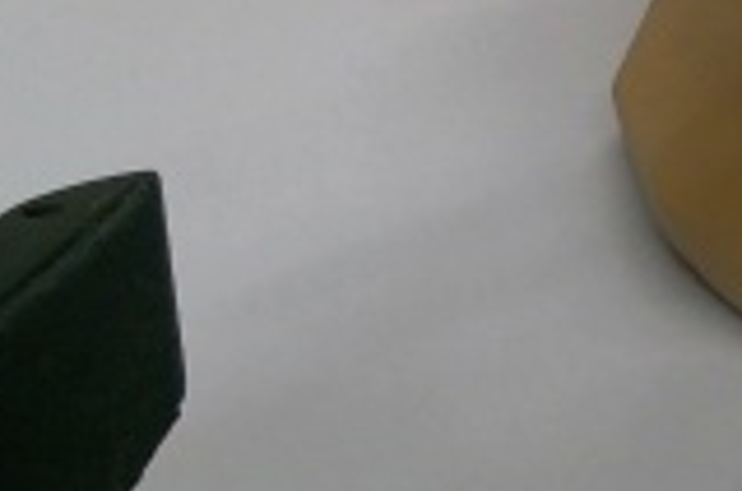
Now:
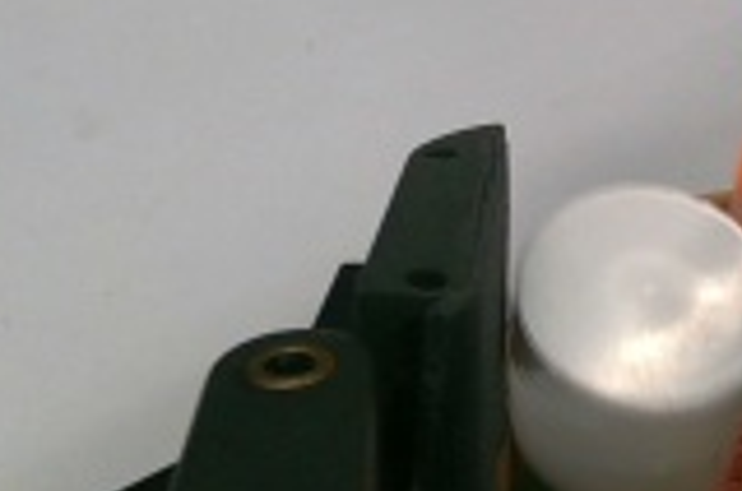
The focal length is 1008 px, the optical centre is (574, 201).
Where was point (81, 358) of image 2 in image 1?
out of view
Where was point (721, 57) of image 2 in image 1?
out of view
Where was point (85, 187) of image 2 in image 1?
out of view
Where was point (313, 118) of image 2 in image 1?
out of view
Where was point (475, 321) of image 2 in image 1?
on the gripper
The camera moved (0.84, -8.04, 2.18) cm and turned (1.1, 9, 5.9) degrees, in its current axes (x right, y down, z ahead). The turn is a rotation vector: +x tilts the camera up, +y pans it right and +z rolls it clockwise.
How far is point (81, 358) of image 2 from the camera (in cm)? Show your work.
Same point in image 1: out of view, so can't triangulate
Estimated depth ≈ 18.9 cm
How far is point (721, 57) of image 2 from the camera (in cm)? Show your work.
Same point in image 1: out of view, so can't triangulate
Estimated depth ≈ 26.7 cm
